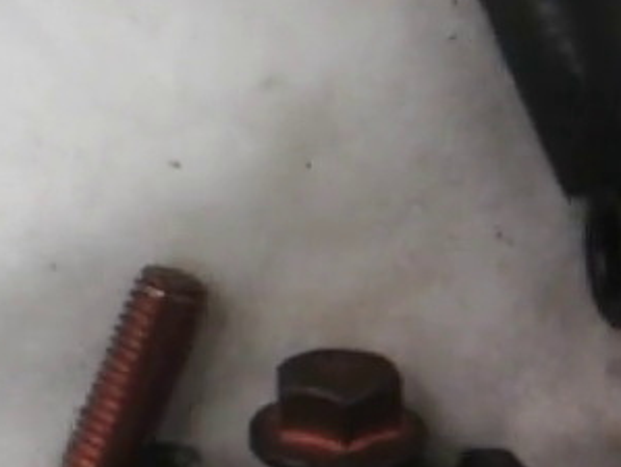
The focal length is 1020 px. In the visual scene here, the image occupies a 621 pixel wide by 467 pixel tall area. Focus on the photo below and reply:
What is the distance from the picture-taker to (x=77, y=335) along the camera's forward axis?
0.12 metres

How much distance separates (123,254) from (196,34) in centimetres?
2.8

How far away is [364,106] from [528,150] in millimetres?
20

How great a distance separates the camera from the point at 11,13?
0.12 meters

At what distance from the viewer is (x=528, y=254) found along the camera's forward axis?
12.4 cm

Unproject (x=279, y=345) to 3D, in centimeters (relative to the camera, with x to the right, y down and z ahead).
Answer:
(-0.4, 1.4, 12.5)

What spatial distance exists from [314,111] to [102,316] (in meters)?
0.04

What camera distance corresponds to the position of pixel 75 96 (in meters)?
0.12

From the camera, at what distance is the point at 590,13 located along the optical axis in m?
0.10

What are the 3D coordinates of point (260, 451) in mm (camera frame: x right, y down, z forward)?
(-5, 24, 111)

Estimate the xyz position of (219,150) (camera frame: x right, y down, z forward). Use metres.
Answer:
(-0.011, -0.010, 0.122)

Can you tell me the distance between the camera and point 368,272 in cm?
12.4

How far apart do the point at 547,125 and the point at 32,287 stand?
6.3 cm

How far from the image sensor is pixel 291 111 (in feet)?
0.40

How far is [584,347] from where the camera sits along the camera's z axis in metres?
0.13

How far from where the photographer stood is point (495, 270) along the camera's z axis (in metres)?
0.12

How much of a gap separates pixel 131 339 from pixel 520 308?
4.7 cm

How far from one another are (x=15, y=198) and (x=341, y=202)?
0.04 m
